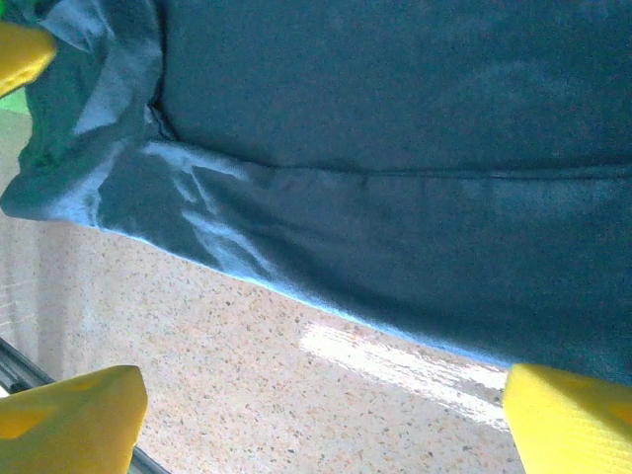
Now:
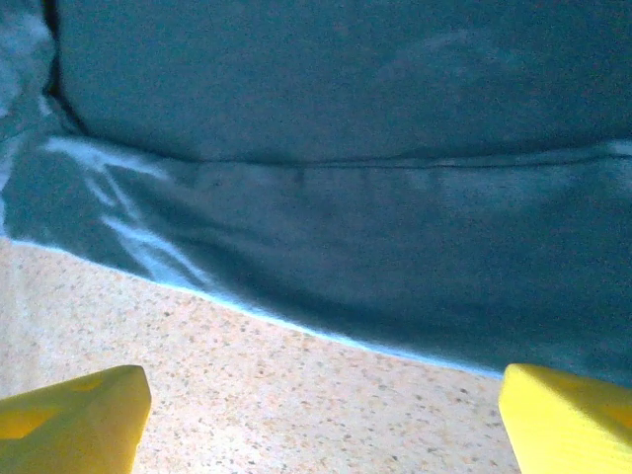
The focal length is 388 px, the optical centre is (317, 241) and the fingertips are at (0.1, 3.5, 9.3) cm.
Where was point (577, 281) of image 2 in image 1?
[613, 285]
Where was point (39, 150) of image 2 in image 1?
[137, 152]
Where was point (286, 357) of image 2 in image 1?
[336, 348]
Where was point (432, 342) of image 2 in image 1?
[473, 336]
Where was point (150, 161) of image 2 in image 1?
[233, 164]
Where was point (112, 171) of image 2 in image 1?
[197, 172]
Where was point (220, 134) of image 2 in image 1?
[296, 143]
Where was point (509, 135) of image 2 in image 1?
[557, 152]
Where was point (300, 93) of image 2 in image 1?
[372, 110]
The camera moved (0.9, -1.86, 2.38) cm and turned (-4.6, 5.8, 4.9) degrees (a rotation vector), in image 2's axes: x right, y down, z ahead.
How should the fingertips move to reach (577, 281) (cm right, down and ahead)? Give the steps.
In image 1: (613, 285)
Lens distortion: small
Corrected for the turn = (613, 285) rotated by (4.6, -5.8, -4.9) degrees = (556, 230)
Parallax in y = 230 - 281 = -51 px
Pixels from centre = 230 - 241 = -11 px
Depth = (focal length * move down - pixels from centre * move ahead) / parallax = (388 * (-1.86) - (-11) * 2.38) / (-51) = (-721.68 - (-26.18)) / (-51) = -695.5 / (-51) = 13.6 cm
Right of the camera = (x - centre x) * depth / focal length = (577 - 317) * 13.6 / 388 = 9.1 cm
Down from the camera = (y - centre y) * depth / focal length = (281 - 241) * 13.6 / 388 = 1.4 cm
From the fingertips = (right, down, depth) - fingertips = (9.1, 1.4, 13.6) - (0.1, 3.5, 9.3) = (9.0, -2.1, 4.3) cm
Would closing now pinch that exact spot? no
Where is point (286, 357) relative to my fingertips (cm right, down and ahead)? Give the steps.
In image 1: (336, 348)
Lens distortion: small
Corrected for the turn = (336, 348) rotated by (4.6, -5.8, -4.9) degrees = (304, 315)
Parallax in y = 315 - 357 = -42 px
Pixels from centre = 315 - 241 = 74 px
Depth = (focal length * move down - pixels from centre * move ahead) / parallax = (388 * (-1.86) - 74 * 2.38) / (-42) = (-721.68 - 176.12) / (-42) = -897.8 / (-42) = 21.4 cm
Right of the camera = (x - centre x) * depth / focal length = (286 - 317) * 21.4 / 388 = -1.7 cm
Down from the camera = (y - centre y) * depth / focal length = (357 - 241) * 21.4 / 388 = 6.4 cm
From the fingertips = (right, down, depth) - fingertips = (-1.7, 6.4, 21.4) - (0.1, 3.5, 9.3) = (-1.8, 2.9, 12.1) cm
Would closing now pinch that exact spot? no
